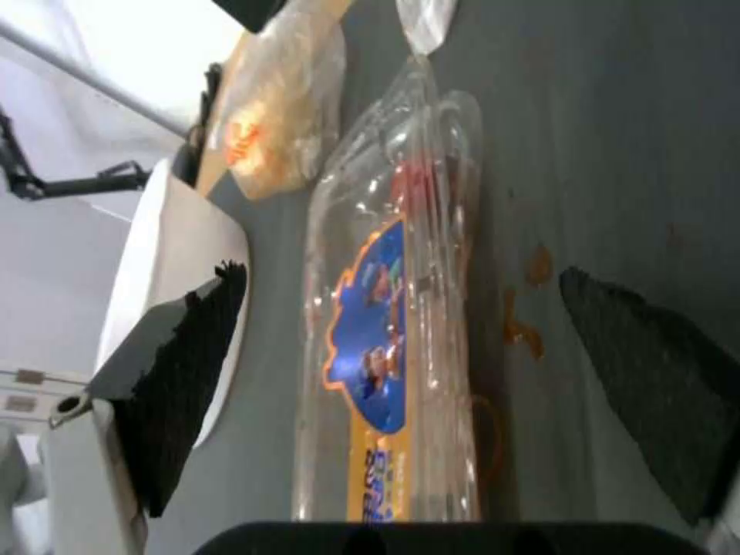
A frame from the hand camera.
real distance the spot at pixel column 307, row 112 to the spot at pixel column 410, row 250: 158 millimetres
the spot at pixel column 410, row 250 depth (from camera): 153 millimetres
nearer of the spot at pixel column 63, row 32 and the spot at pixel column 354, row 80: The spot at pixel column 354, row 80
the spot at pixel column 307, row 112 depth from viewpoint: 273 millimetres
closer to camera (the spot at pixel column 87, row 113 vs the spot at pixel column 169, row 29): The spot at pixel column 169, row 29
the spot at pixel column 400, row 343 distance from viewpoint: 144 millimetres
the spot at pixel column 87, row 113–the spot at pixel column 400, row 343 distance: 972 millimetres
